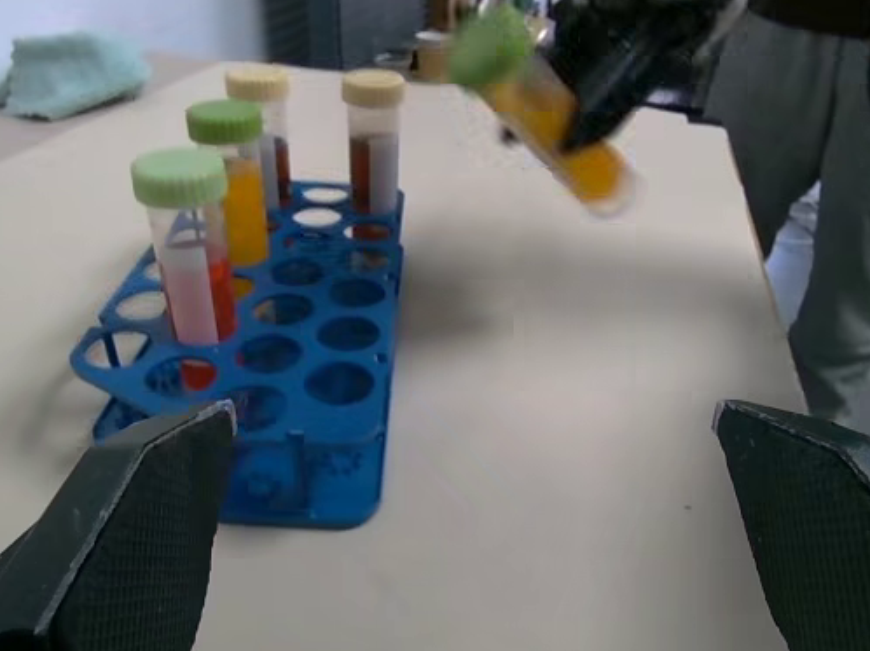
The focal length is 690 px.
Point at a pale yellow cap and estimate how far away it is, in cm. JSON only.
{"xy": [367, 88], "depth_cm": 35.9}
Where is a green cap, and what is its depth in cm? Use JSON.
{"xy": [180, 178], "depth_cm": 24.5}
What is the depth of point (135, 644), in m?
0.069
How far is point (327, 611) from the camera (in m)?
0.233
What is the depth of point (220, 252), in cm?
27.2
